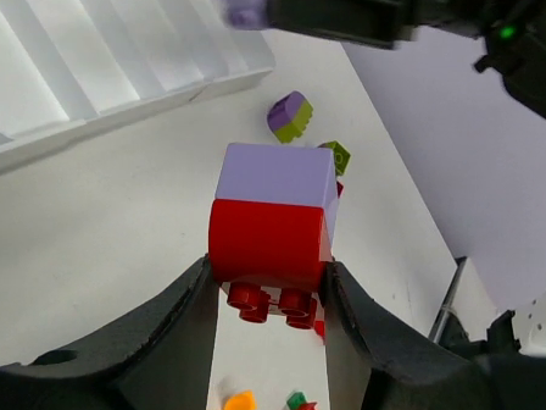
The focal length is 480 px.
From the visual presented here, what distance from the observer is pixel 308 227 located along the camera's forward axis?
12.9cm

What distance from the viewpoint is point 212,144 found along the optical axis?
50.6 centimetres

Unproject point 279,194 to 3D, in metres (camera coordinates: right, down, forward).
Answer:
(0.002, -0.003, 0.134)

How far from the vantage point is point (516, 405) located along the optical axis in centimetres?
3.1

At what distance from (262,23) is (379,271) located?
488mm

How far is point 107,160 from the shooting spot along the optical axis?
40.3cm

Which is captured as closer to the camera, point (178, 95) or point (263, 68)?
point (178, 95)

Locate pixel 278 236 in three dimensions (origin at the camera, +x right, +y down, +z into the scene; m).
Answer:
(0.002, 0.008, 0.130)

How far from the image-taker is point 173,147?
1.518 feet

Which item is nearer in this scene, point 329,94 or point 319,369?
point 319,369

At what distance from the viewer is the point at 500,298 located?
93.1 cm

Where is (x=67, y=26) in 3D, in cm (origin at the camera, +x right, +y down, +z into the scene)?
(-17.7, -15.4, 41.6)

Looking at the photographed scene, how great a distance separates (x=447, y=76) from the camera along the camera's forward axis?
82.2 centimetres

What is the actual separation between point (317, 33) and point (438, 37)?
2.095 feet

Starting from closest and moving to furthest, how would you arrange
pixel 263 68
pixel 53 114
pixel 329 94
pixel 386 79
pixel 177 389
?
pixel 177 389
pixel 53 114
pixel 263 68
pixel 329 94
pixel 386 79

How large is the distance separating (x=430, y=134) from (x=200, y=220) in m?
0.573

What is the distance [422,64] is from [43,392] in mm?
882

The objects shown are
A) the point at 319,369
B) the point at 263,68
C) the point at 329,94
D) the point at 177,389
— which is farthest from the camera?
the point at 329,94

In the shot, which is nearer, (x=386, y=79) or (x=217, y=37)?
(x=217, y=37)

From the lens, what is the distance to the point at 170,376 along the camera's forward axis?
0.088 metres

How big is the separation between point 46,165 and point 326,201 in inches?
11.57

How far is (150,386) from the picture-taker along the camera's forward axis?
7.6cm

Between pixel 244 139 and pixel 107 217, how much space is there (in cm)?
21.2
